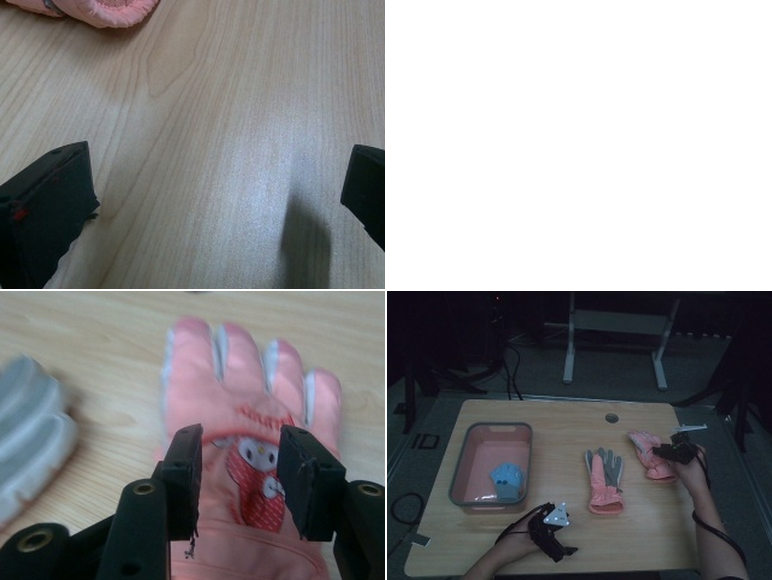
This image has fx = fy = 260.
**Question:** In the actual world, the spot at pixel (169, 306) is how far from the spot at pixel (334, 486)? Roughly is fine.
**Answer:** Roughly 9 in

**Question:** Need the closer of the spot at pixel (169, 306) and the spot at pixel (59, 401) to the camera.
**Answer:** The spot at pixel (59, 401)

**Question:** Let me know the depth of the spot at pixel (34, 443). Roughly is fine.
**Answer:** Roughly 6 in

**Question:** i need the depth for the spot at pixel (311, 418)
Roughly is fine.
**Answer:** Roughly 5 in

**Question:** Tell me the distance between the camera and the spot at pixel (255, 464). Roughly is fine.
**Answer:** Roughly 4 in

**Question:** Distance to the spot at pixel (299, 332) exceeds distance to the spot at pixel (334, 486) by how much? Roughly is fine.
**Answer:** Roughly 5 in

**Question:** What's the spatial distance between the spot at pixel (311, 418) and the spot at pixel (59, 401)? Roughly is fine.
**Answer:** Roughly 6 in

